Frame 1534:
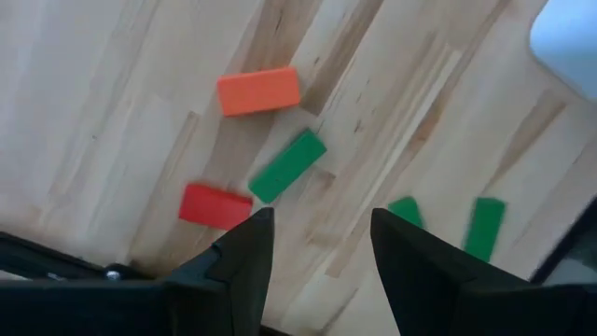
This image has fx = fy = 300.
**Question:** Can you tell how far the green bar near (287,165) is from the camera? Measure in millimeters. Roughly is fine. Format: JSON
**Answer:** {"estimate_mm": 268}

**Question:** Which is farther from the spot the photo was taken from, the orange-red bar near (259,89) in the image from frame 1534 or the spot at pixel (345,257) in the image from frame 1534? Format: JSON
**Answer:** {"estimate": "spot at pixel (345,257) in the image from frame 1534"}

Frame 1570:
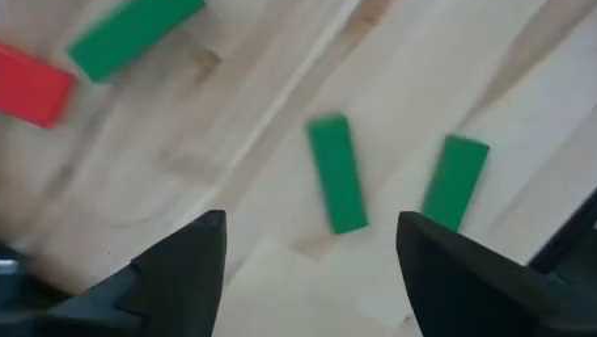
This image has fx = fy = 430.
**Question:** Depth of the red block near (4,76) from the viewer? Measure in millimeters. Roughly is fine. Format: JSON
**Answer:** {"estimate_mm": 214}

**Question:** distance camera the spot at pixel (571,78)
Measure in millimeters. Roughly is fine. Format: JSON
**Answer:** {"estimate_mm": 297}

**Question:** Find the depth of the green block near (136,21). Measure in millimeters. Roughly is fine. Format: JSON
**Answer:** {"estimate_mm": 216}

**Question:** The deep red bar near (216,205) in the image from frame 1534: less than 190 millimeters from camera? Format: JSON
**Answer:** {"estimate": false}

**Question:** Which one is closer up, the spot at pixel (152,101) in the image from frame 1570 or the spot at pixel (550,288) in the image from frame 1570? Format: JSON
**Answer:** {"estimate": "spot at pixel (550,288) in the image from frame 1570"}

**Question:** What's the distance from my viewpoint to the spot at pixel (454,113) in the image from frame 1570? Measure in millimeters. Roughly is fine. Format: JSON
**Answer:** {"estimate_mm": 288}

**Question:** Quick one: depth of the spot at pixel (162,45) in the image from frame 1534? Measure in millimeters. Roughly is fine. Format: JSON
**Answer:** {"estimate_mm": 241}

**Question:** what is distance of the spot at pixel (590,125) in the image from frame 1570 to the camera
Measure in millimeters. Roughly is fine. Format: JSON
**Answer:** {"estimate_mm": 313}

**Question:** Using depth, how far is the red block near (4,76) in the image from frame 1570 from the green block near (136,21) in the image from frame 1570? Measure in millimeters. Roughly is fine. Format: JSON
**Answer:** {"estimate_mm": 75}

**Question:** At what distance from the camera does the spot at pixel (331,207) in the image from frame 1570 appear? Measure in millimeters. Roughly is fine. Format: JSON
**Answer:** {"estimate_mm": 284}

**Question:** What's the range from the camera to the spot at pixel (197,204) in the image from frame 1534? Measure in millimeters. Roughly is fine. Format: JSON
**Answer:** {"estimate_mm": 270}

